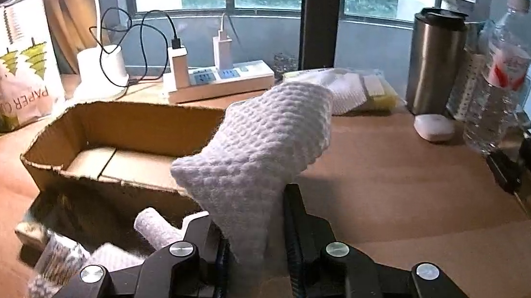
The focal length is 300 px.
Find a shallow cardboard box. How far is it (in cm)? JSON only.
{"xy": [115, 148], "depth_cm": 36.6}
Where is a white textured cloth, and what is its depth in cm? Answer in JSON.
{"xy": [267, 137], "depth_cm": 10.1}
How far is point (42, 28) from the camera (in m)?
0.39
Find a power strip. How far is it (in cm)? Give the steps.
Pixel: (246, 76)
Edge pixels: (164, 89), (273, 71)
Size in pixels = √((273 − 164)² + (89 − 71)²) = 110 px
True size ≈ 19.0 cm
Distance = focal length × true size ÷ size in pixels = 300 × 19.0 ÷ 110 = 51.8 cm
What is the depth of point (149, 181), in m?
0.32
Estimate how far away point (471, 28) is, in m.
0.37
